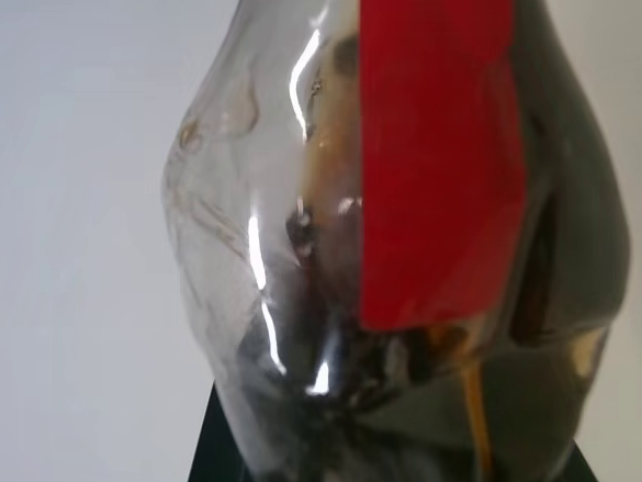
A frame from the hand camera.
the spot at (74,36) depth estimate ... 366 millimeters
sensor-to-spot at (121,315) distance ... 340 millimeters
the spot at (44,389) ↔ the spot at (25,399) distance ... 17 millimeters
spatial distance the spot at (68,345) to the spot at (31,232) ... 99 millimeters
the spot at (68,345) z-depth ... 338 millimeters
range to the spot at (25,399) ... 334 millimeters
